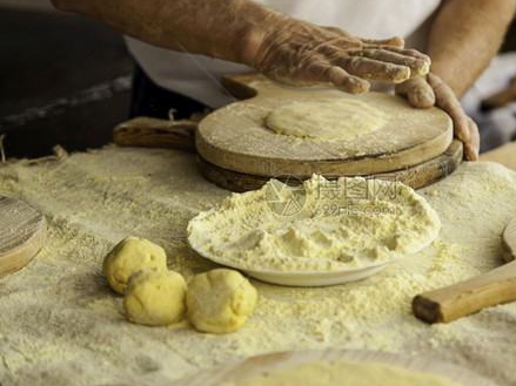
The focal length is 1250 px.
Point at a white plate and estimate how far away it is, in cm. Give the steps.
Pixel: (306, 275)
Opposite edges: (191, 246), (426, 246)
Apparent span = 426 - 191 = 235 px
True span ≈ 20.9 cm
Distance = focal length * true span / apparent span = 1250 * 20.9 / 235 = 111.2 cm
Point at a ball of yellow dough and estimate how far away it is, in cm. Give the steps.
Pixel: (220, 300)
Opposite edges: (188, 312), (254, 288)
Apparent span = sqrt((254 - 188)^2 + (312 - 288)^2) = 70 px
True span ≈ 5.9 cm
Distance = focal length * true span / apparent span = 1250 * 5.9 / 70 = 105.4 cm
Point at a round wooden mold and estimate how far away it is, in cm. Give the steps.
Pixel: (303, 158)
Opposite edges: (195, 135), (458, 147)
Apparent span = sqrt((458 - 195)^2 + (147 - 135)^2) = 263 px
True span ≈ 28.6 cm
Distance = focal length * true span / apparent span = 1250 * 28.6 / 263 = 135.9 cm
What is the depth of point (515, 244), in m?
1.160
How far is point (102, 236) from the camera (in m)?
1.255
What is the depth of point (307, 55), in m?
1.395
